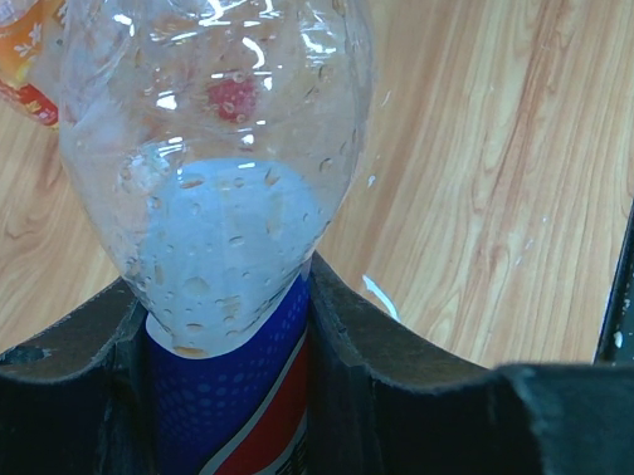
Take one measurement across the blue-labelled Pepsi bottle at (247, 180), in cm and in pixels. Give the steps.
Physical size ≈ 4.1 cm
Edge pixels: (74, 180), (351, 180)
Size in pixels = 351 - 74 = 277 px
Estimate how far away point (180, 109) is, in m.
0.068
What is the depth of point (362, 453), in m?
0.069
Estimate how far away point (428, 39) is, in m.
0.347
